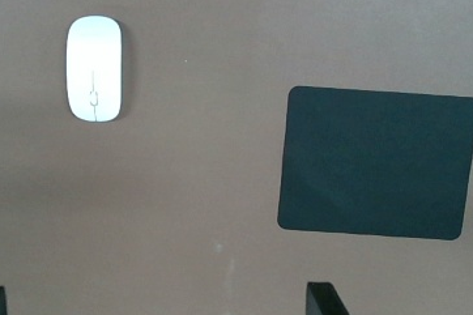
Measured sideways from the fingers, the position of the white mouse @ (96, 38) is 91 mm to the left.
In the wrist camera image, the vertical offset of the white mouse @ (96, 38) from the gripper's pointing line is 97 mm up.
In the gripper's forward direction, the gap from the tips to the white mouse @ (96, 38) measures 382 mm.
